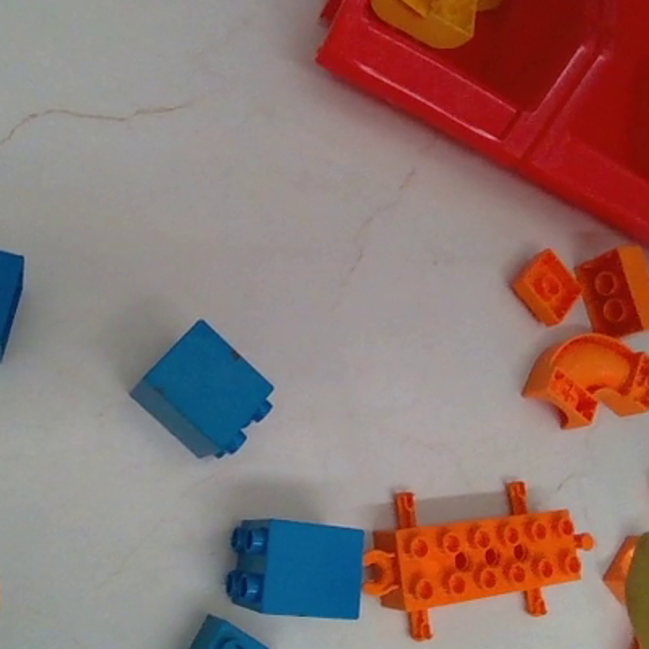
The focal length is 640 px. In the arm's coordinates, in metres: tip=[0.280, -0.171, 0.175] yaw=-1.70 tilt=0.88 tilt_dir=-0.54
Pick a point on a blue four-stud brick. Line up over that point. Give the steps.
Blue four-stud brick: pixel (301, 567)
Going straight down, the gripper lands at: (122, 563)
Gap right in the picture ≈ 0.057 m
Gap up in the picture ≈ -0.002 m
Picture right, in the arm's axes = (cos(yaw), sin(yaw)) = (cos(-1.70), sin(-1.70)) = (-0.129, -0.992)
Picture up, in the arm's axes = (-sin(yaw), cos(yaw)) = (0.992, -0.129)
Move = gap right * picture right + gap up * picture up = 0.057 * (-0.129, -0.992) + (-0.002) * (0.992, -0.129) = (-0.009, -0.056) m
New position = tip + move = (0.280, -0.171) + (-0.009, -0.056) = (0.271, -0.227) m
Length of the move = sqrt((-0.009)^2 + (-0.056)^2) = 0.057 m
Lined up to begin with (within 0.02 m)? 0.057 >= 0.02, so no
